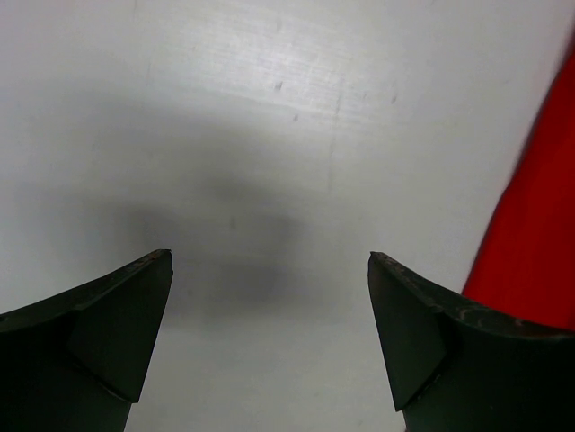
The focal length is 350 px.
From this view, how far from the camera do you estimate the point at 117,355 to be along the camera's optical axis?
0.337 feet

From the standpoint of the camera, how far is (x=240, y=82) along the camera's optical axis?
191mm

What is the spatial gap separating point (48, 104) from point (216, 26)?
3.82 inches

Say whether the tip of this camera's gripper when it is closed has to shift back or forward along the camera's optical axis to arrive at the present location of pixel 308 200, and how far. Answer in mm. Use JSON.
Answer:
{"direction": "forward", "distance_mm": 67}

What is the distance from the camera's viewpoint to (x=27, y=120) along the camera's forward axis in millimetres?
183

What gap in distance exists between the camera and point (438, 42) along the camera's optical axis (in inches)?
7.83

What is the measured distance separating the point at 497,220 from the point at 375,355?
5.03 inches

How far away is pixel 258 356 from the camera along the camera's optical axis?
0.24 m

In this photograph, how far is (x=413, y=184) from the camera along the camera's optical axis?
222 millimetres

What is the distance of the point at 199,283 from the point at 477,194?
189 millimetres

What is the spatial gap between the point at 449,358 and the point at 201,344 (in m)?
0.19

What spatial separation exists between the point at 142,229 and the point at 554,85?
0.27 meters

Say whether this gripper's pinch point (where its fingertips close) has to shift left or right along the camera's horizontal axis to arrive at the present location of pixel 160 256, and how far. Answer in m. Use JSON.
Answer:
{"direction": "left", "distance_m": 0.042}

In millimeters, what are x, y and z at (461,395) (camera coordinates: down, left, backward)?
(36, -37, -71)

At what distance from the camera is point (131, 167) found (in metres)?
0.20

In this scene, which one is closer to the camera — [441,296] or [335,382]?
[441,296]

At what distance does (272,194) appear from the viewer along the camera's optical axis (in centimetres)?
21.2

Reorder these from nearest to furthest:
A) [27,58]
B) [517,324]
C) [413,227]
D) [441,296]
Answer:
[517,324] < [441,296] < [27,58] < [413,227]

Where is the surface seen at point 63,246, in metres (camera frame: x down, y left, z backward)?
(0.016, 0.128, -0.205)

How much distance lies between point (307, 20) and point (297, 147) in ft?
0.22

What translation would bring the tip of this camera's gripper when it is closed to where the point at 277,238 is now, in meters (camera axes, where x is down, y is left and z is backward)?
(-0.005, -0.003, -0.072)

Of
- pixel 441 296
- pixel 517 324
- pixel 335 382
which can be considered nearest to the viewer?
pixel 517 324

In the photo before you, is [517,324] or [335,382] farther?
[335,382]

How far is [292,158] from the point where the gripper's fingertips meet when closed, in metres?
0.08

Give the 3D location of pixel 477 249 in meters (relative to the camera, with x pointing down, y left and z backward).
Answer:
(0.021, -0.136, -0.243)

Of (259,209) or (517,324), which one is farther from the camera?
(259,209)

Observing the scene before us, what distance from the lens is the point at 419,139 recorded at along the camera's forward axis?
0.21 m
